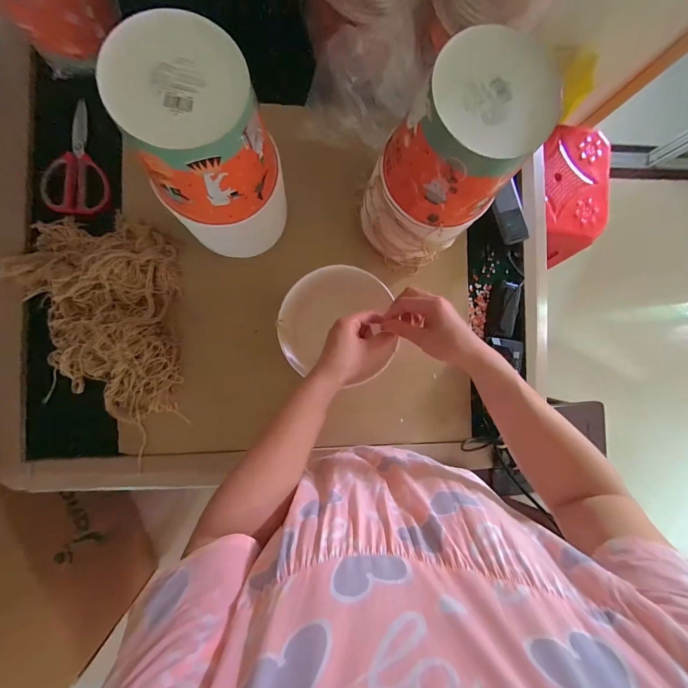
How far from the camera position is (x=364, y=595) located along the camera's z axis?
22.4cm

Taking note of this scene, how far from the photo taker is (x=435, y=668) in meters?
0.184

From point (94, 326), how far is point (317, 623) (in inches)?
18.15

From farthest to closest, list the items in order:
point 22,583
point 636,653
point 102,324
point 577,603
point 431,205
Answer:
point 22,583 → point 102,324 → point 431,205 → point 577,603 → point 636,653

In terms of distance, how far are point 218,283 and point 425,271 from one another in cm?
37.1

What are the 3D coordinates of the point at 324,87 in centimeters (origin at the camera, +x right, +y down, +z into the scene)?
(-2.9, -38.3, 48.9)

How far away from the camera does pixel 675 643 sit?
0.195 meters

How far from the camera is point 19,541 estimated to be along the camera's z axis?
902 mm

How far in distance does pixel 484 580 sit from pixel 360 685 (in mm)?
110

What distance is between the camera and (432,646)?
19.5cm

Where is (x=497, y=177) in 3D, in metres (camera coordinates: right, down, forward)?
(0.162, -0.176, 0.345)

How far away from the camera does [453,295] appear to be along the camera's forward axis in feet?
1.972

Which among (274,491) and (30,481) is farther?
(30,481)

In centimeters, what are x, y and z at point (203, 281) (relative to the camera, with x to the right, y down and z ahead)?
(-23.4, -10.5, 54.8)

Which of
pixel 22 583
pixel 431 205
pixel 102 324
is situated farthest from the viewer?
pixel 22 583

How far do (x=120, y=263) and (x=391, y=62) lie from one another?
20.30 inches

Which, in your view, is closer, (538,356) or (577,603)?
(577,603)

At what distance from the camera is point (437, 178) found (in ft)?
1.171

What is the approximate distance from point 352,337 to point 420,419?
28.3cm

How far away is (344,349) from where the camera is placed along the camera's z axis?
0.383m

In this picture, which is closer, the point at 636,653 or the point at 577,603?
the point at 636,653

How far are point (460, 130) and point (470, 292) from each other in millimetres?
348

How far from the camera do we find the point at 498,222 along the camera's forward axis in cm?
58.7
